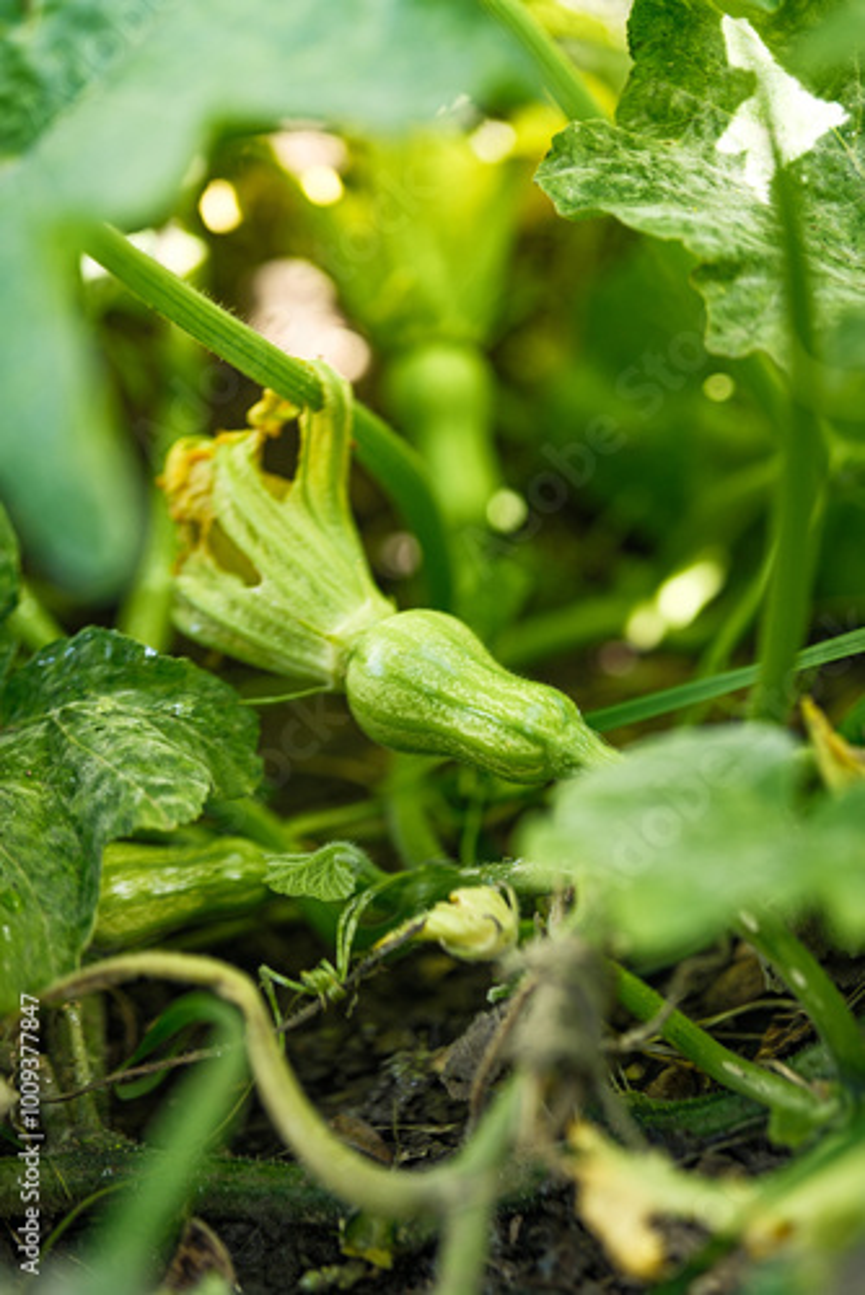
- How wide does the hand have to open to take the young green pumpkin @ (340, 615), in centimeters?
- 4.5 centimeters
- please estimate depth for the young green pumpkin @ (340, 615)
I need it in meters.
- 0.699 meters
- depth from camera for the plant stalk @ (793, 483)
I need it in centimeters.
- 59.6 centimeters
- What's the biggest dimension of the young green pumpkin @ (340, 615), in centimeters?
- 18.1 centimeters
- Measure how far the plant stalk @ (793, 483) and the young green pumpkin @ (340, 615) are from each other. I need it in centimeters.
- 18.1 centimeters
